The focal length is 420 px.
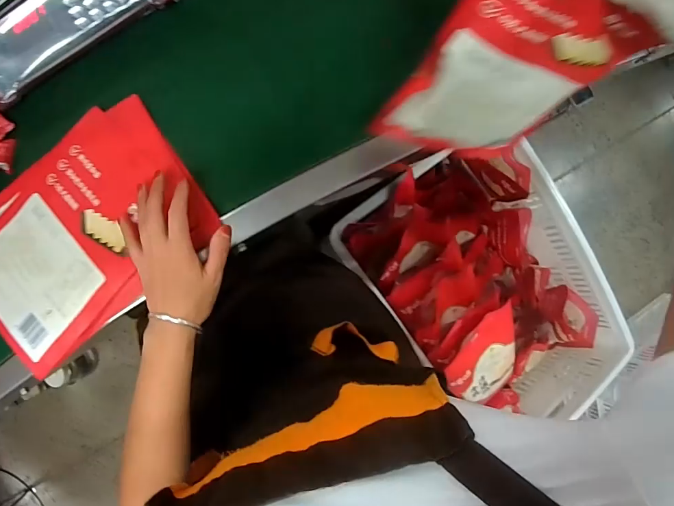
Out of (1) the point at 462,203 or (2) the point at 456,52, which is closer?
(2) the point at 456,52

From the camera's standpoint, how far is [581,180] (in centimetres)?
129.4

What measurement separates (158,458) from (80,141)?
15.19 inches

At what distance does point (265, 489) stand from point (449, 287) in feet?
1.951

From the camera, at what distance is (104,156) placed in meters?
0.452

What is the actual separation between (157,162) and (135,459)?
0.333 m

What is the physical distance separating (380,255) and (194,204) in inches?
16.23

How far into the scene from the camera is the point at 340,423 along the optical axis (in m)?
0.259

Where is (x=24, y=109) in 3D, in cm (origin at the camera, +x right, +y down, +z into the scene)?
(-45.6, -22.6, 46.8)

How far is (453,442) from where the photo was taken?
21.2 centimetres

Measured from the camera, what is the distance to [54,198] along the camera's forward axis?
443mm

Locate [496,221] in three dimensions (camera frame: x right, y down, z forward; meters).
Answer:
(0.384, -0.082, 0.964)

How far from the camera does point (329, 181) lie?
0.519 m

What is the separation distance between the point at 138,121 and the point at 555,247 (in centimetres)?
90.5

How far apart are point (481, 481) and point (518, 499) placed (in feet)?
0.077

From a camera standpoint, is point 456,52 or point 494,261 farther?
point 494,261

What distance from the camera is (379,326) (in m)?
0.542

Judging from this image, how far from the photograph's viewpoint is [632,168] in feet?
4.334

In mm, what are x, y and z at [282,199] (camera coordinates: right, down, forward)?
(-66, -65, 502)

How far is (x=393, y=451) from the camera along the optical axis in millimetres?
220
